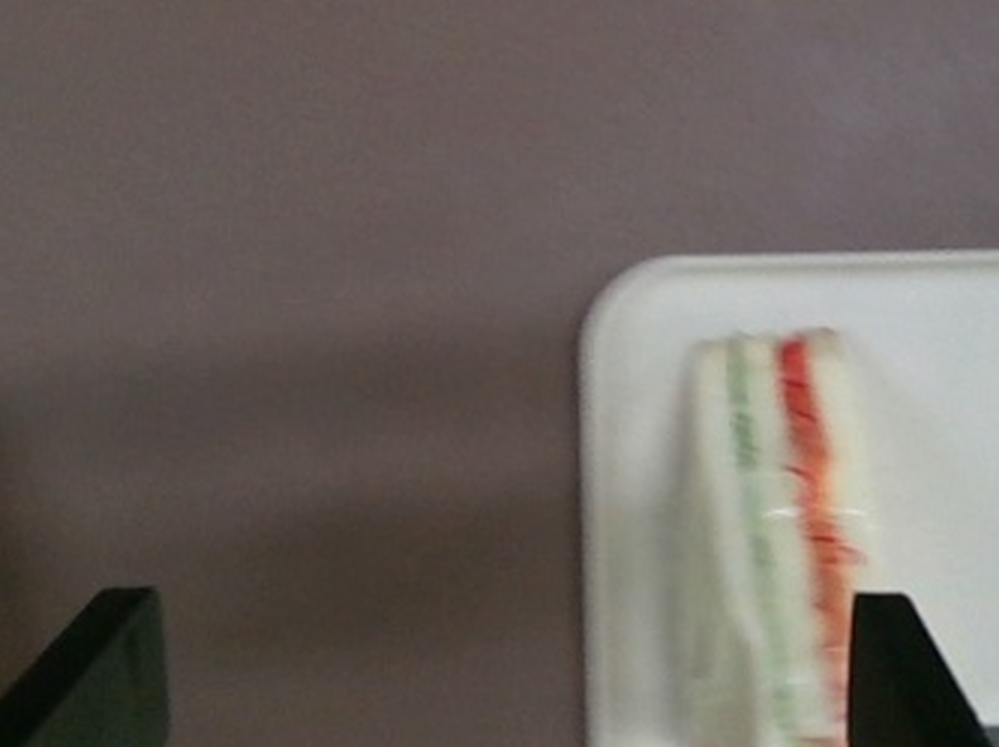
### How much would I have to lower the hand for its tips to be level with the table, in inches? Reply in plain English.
The drop is 9.3 in.

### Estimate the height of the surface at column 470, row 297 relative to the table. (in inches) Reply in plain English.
Its height is 0.0 in.

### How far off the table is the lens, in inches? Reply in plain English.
It's 15.7 in up.

